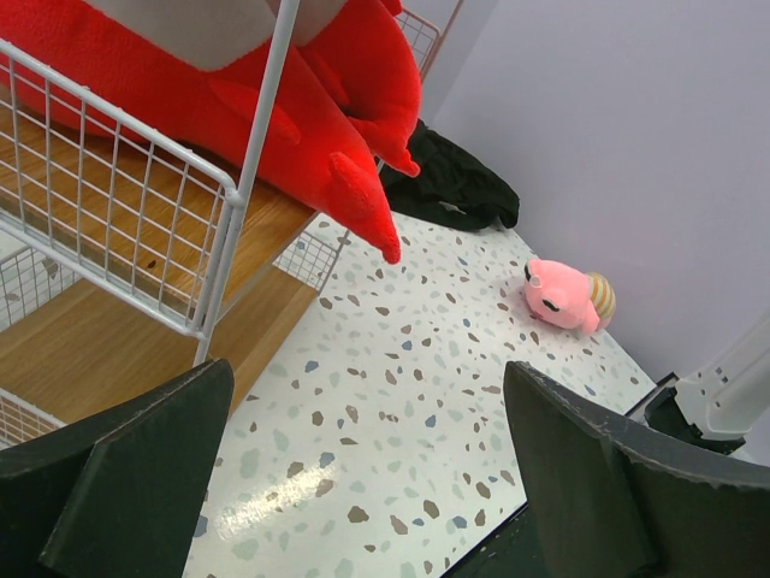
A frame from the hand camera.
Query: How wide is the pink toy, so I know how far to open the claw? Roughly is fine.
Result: 0.09 meters
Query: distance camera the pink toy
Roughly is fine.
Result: 0.70 meters
